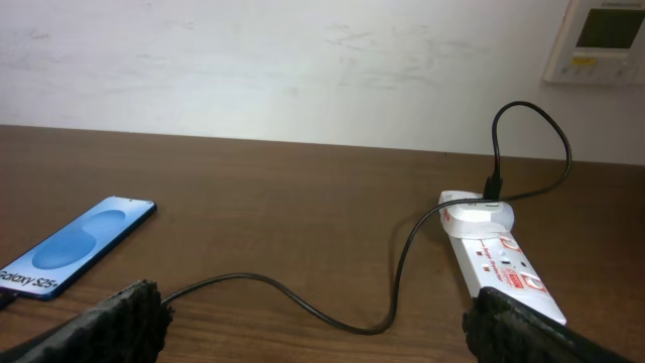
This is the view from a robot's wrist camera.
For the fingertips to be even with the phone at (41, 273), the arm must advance 17.1 cm.
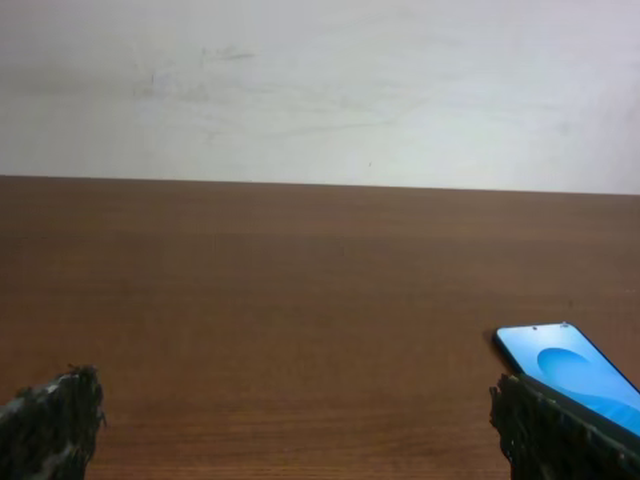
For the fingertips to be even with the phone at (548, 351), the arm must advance 19.9 cm.
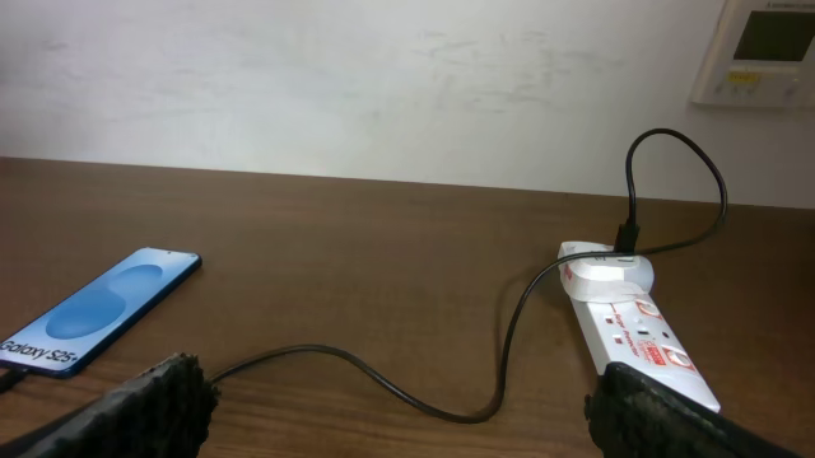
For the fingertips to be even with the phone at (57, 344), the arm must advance 17.3 cm.
